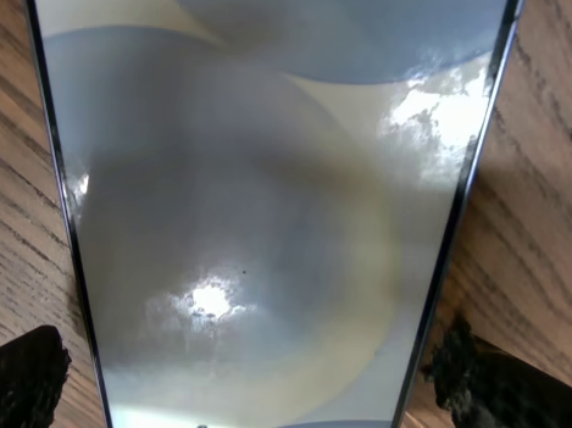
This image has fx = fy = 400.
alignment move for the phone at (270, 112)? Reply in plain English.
Jog 0.3cm right and 5.8cm up.
